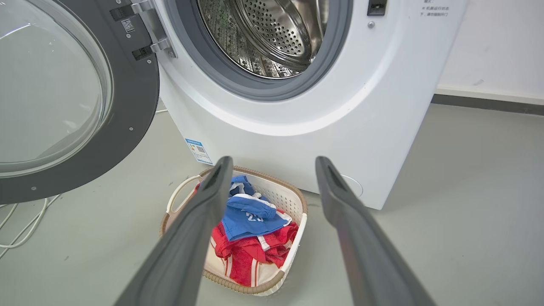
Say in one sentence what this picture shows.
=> A basket of red and blue clothes sits on the floor in front of an open front-loading washing machine, with two gripper fingers in the foreground.
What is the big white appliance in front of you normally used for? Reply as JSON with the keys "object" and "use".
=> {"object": "washing machine", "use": "washing clothes and other laundry"}
Say the depth of point (33, 144). (Unit: centimeters) Digits only.
=> 35.9
Report the depth value at point (422, 60). (Unit: centimeters) Digits only.
=> 27.3
how far away is the steel drum at (272, 34) from the camera in this shot
(Unit: centimeters) Digits only.
=> 71.1
How far does the camera sit from the door at (128, 106)? (Unit: centimeters) Digits only.
=> 43.6
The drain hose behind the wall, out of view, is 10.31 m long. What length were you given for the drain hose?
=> The drain hose is 10.31 m long.
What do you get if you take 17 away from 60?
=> Forty-three (43).
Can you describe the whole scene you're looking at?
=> A white front-loading washing machine stands on a grey floor with its round door swung open to the left. Below it is a light-coloured basket holding red and blue clothes, and your two dark gripper fingers reach in from the bottom. A pale wall is visible at the upper right, and some white cable lies on the floor at the left.
